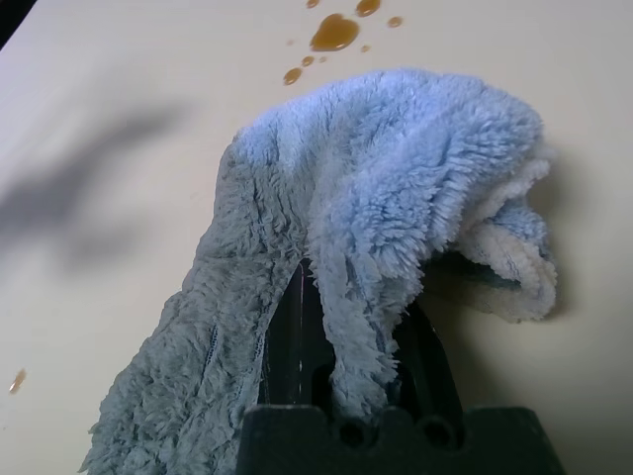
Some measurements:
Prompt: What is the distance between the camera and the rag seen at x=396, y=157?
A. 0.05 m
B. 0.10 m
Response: B

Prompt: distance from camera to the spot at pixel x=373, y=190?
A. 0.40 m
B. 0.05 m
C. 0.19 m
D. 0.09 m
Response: D

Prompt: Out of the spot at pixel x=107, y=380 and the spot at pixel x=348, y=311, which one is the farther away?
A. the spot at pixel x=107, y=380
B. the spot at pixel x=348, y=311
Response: A

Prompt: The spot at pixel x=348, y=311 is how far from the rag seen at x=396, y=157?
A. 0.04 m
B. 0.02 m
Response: A

